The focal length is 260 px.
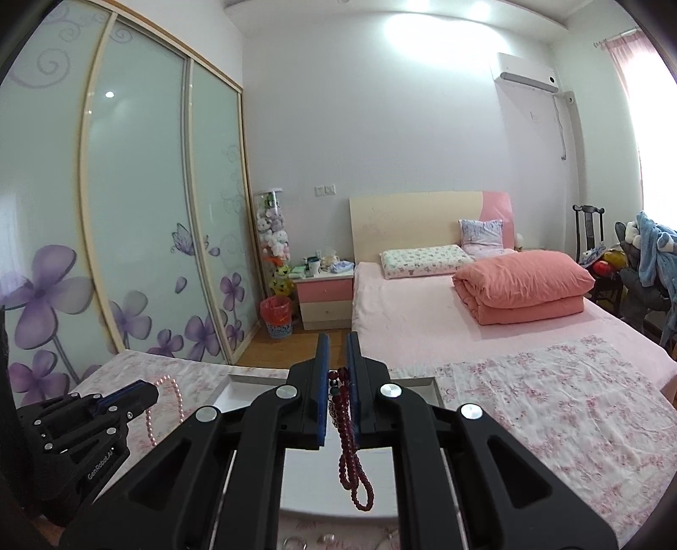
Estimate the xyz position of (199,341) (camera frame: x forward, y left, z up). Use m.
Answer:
(1.392, 0.844, -0.404)

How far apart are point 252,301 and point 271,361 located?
0.632 m

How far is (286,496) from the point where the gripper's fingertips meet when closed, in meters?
0.222

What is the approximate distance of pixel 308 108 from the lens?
6.441ft

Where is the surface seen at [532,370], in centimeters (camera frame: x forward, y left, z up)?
(32.5, -32.5, -16.1)

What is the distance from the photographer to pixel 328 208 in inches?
86.47

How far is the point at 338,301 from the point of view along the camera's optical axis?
201.6 cm

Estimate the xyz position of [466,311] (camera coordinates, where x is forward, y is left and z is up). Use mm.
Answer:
(1192, -645, -185)

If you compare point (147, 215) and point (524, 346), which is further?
point (147, 215)

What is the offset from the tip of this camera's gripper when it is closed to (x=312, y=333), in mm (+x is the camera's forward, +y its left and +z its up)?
(1949, 208, -437)

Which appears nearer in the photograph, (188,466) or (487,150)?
(188,466)

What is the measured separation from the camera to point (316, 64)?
1.825m

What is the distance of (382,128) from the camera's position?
196.4 cm

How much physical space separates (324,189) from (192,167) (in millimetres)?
1133

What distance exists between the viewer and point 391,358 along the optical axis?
3.113 feet

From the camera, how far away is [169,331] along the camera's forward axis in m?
1.147

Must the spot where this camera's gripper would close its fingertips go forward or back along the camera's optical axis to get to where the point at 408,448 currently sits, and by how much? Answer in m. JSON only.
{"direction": "back", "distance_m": 0.077}

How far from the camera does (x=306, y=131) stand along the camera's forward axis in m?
2.024

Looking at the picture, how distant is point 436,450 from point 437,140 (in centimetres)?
239.8

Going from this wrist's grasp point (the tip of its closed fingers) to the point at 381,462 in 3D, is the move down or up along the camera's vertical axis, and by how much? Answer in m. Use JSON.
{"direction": "down", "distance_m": 0.179}

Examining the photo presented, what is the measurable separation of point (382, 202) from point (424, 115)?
90.4 cm

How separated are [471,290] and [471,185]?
1.258m

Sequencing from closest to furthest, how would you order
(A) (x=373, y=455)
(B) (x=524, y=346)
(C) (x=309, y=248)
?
(A) (x=373, y=455) → (B) (x=524, y=346) → (C) (x=309, y=248)

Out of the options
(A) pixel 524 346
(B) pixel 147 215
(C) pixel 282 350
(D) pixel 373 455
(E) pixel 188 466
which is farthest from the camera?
(C) pixel 282 350

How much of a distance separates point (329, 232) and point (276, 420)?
2.224 metres

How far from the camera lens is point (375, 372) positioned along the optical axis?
0.090 meters

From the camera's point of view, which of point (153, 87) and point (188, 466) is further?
point (153, 87)
